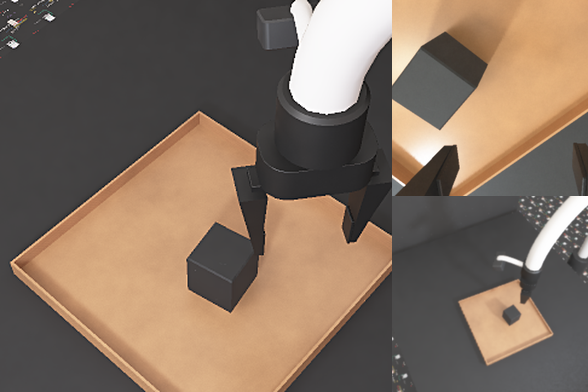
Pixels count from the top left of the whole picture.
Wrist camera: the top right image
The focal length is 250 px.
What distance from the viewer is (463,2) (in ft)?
0.663

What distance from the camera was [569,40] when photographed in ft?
0.663

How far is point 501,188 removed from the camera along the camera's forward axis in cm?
28.9

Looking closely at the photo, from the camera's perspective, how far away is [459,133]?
0.260m

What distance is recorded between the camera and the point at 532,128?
0.246 metres

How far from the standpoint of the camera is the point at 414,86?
18.2 cm
